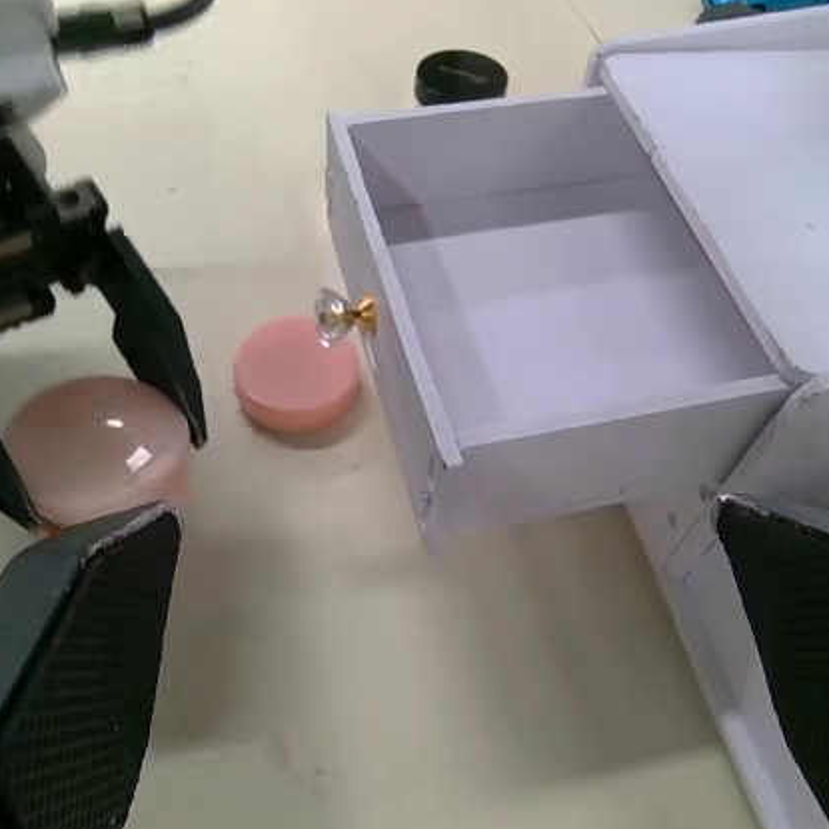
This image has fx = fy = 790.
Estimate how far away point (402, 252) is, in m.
0.280
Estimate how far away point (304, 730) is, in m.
0.263
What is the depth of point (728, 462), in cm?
23.0
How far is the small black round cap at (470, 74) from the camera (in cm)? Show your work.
Real size ≈ 5.1 cm
Edge pixels: (416, 80), (504, 71)
Apparent size = sqrt((504 - 416)^2 + (80 - 71)^2) = 88 px
Distance from the camera = focal length * real size / apparent size = 790 * 5.1 / 88 = 45.8 cm
